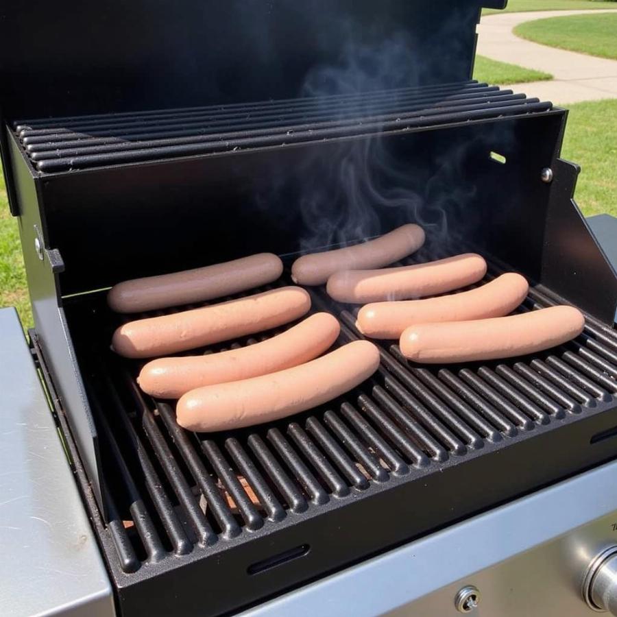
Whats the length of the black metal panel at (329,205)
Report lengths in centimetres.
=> About 48.2 cm
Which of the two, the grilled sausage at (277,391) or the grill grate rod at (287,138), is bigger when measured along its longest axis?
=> The grill grate rod
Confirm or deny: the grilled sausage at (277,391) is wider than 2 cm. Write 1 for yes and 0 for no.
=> 1
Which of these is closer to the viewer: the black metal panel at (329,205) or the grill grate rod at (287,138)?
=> The grill grate rod
